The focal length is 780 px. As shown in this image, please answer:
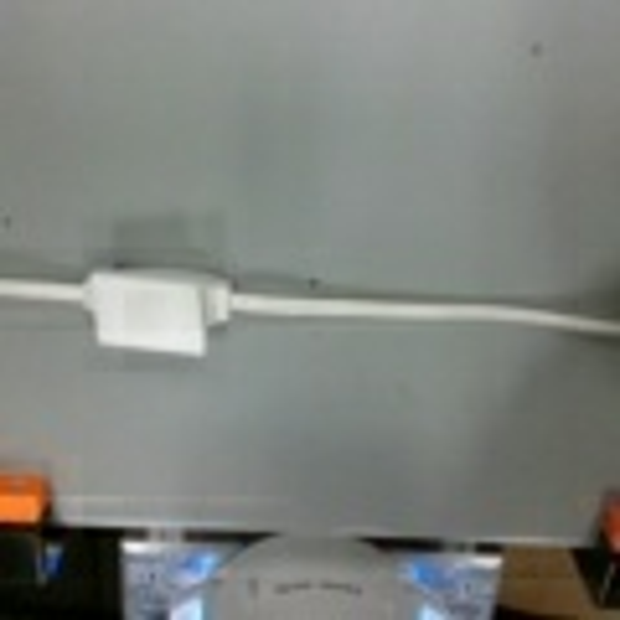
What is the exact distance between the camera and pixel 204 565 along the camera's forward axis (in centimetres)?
51.6

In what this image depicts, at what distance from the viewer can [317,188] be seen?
310 millimetres

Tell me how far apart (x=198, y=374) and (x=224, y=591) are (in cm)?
20.4

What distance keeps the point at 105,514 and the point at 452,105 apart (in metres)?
0.241

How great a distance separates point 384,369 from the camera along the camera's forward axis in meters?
0.343

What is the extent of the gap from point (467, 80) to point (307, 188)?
0.239 feet

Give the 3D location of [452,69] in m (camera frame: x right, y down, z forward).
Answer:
(0.043, -0.099, 0.293)

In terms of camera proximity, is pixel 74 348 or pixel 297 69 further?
pixel 74 348

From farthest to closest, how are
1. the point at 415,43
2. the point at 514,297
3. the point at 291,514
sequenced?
the point at 291,514 > the point at 514,297 > the point at 415,43

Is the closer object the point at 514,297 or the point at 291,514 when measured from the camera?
the point at 514,297

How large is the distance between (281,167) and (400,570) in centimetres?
30.7

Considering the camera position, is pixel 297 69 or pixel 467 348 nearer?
pixel 297 69

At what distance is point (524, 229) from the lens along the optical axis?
31.8 cm

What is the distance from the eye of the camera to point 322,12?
285 millimetres

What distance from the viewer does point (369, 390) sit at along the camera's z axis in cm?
34.7

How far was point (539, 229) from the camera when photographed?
31.8 cm

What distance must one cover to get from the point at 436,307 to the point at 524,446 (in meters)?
0.083

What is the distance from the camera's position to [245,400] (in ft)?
1.143

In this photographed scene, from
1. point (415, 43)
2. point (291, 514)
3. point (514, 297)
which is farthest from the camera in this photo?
point (291, 514)

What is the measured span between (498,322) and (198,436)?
0.143 meters

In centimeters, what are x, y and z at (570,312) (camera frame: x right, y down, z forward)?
(9.9, -0.9, 33.2)

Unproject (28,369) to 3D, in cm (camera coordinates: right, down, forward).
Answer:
(-13.2, 1.5, 34.0)

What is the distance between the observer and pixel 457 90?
11.66 inches
